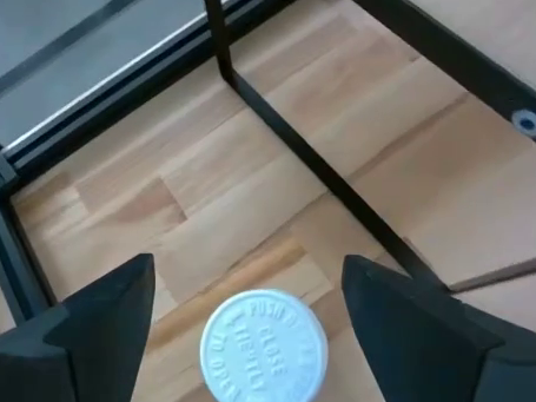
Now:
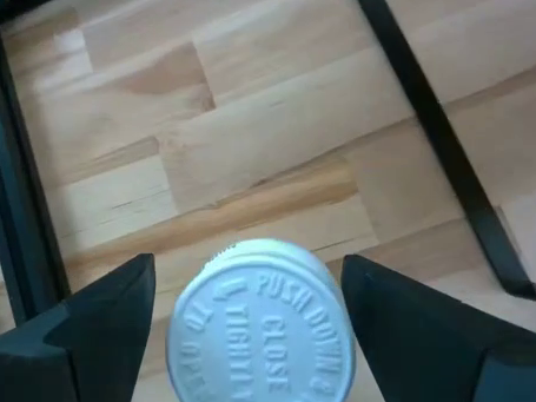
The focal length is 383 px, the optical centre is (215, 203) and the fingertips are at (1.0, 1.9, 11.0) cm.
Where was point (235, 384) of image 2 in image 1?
[251, 379]
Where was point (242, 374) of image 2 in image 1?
[254, 371]
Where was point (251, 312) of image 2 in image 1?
[250, 328]
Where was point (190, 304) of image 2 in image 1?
[211, 334]
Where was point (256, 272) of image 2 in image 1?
[247, 302]
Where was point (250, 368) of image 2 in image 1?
[258, 365]
